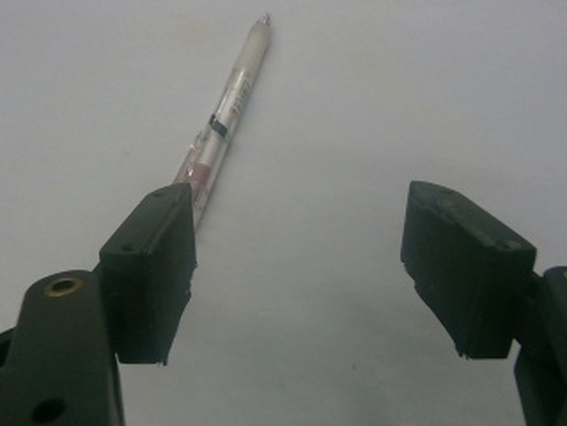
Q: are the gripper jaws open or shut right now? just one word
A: open
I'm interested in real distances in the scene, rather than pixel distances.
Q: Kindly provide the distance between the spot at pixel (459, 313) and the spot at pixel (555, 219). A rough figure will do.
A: 92 millimetres
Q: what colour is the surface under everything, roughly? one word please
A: white
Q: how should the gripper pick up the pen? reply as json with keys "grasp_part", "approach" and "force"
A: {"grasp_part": "middle of the barrel", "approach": "line the jaws up across the barrel and close on its sides", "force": "gentle"}
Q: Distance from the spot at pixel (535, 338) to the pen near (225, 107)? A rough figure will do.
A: 141 millimetres
